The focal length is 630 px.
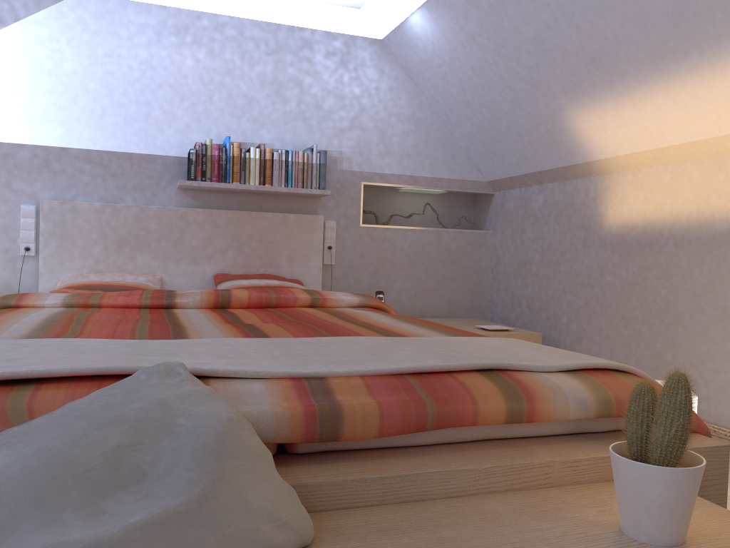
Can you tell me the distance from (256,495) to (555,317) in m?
3.28

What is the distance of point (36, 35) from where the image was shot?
3.59 metres

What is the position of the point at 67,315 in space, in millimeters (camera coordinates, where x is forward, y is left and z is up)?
(2230, 1050, -147)

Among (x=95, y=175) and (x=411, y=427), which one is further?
(x=95, y=175)

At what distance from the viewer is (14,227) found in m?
3.59

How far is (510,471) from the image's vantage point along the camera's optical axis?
120cm

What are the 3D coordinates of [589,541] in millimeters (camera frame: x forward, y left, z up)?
(995, -353, -421)

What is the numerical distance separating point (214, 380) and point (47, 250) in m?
2.79

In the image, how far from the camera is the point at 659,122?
293cm

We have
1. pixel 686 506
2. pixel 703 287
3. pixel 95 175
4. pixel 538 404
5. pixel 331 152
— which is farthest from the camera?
pixel 331 152

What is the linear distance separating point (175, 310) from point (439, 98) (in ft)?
7.95

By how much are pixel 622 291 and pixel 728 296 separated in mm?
640

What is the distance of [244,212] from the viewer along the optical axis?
12.8 ft

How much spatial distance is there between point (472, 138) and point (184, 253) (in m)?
2.05

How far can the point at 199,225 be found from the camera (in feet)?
12.6

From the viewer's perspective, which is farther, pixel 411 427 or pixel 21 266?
pixel 21 266

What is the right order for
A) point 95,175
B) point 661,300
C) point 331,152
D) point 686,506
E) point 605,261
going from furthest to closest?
point 331,152 → point 95,175 → point 605,261 → point 661,300 → point 686,506

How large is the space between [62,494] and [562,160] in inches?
135

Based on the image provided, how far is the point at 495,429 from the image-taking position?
1332 millimetres

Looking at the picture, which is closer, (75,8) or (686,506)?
(686,506)

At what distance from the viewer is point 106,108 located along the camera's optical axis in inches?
147

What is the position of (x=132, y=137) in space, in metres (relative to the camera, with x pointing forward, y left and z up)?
(3.78, 1.39, 0.82)

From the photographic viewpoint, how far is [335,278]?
4233mm
